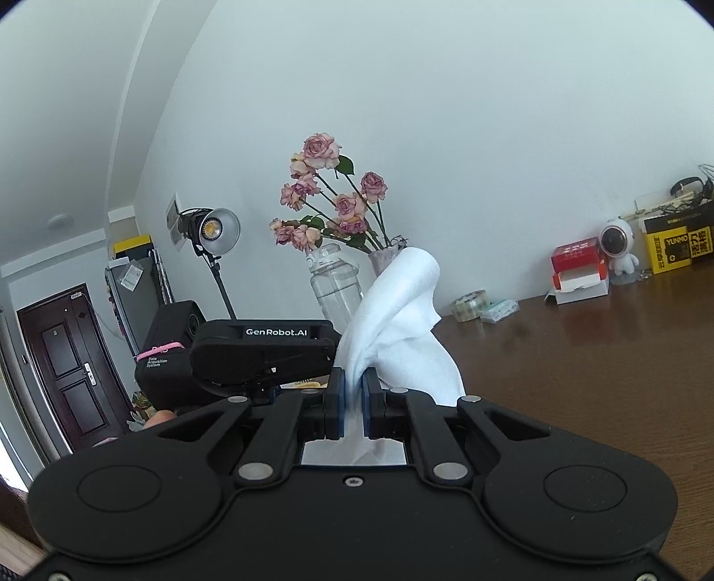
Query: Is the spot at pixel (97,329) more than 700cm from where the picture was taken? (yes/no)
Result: No.
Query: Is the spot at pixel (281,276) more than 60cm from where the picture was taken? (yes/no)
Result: Yes.
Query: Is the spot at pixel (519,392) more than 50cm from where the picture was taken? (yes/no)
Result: No.
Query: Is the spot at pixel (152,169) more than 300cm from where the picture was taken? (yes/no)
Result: No.
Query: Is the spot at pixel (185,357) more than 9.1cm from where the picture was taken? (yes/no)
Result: Yes.
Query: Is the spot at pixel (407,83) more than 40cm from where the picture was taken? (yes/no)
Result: Yes.
